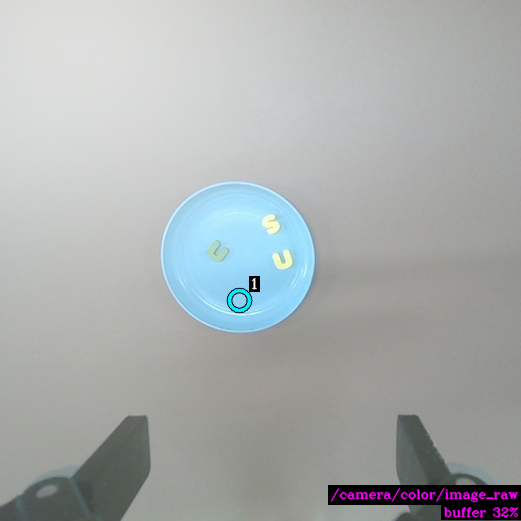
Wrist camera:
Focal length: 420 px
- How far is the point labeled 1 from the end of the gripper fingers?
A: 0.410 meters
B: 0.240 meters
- A
